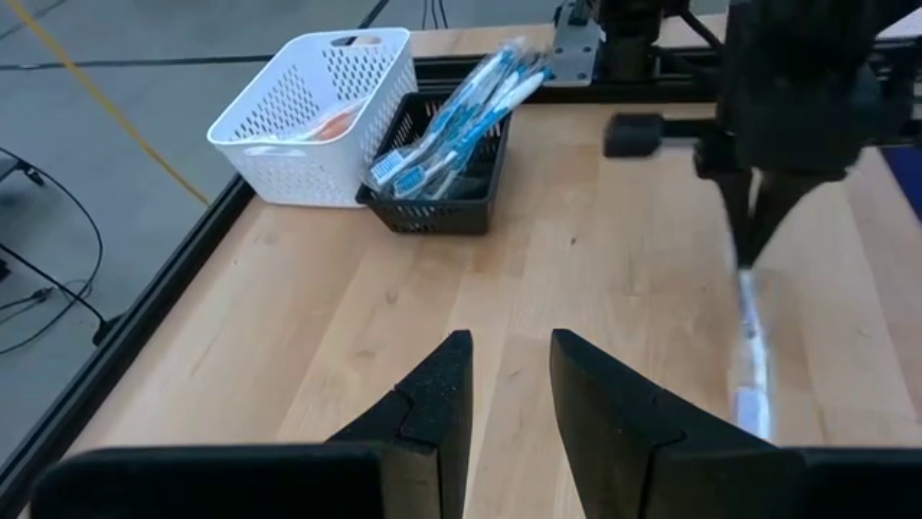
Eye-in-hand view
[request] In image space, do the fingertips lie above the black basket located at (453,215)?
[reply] No.
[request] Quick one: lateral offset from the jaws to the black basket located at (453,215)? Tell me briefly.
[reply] Approximately 2.1 centimeters to the left.
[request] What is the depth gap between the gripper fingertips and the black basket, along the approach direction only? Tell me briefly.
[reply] About 27.0 centimeters, forward only.
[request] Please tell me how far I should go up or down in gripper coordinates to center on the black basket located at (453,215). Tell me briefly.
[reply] Go 3.6 centimeters down.
